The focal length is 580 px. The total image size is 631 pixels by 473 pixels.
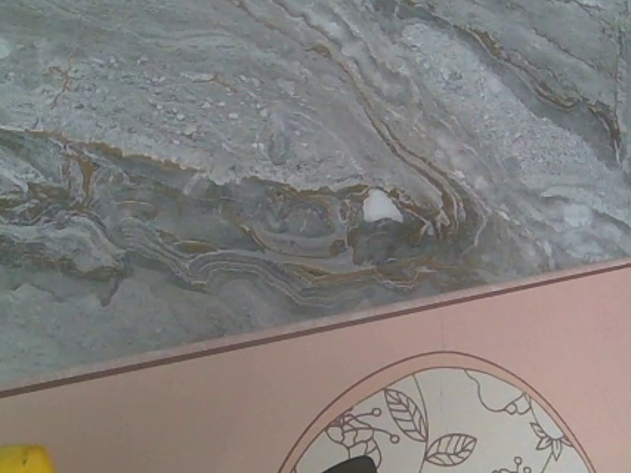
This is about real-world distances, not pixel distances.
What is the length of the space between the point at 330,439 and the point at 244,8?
231mm

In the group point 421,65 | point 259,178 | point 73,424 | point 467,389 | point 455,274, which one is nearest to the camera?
point 73,424

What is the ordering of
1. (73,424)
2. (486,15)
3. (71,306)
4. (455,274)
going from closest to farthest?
(73,424) → (71,306) → (455,274) → (486,15)

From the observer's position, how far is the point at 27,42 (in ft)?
0.815

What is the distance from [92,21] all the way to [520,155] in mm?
237

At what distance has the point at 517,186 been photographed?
328mm

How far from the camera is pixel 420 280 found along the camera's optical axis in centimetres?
27.9

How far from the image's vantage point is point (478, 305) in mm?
179

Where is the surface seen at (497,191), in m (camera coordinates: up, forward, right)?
(0.025, 0.320, 0.101)

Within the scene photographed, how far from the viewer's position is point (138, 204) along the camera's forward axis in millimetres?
240

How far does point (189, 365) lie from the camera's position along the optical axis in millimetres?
140

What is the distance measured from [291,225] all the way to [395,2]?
166mm

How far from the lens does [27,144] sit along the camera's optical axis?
23.3 centimetres

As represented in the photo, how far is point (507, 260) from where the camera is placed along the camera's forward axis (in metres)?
0.304

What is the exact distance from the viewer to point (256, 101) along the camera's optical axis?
281 mm

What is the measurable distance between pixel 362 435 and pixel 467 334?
4.7 cm

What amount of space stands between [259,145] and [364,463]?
16.6 cm

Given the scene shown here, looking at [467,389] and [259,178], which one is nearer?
[467,389]

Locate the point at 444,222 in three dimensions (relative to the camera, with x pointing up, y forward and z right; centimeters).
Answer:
(0.7, 29.7, 6.6)

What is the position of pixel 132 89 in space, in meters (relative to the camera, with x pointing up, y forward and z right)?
(0.064, 0.259, -0.080)

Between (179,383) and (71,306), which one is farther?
(71,306)

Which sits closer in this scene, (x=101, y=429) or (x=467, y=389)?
(x=101, y=429)

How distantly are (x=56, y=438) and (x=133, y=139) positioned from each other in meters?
0.154
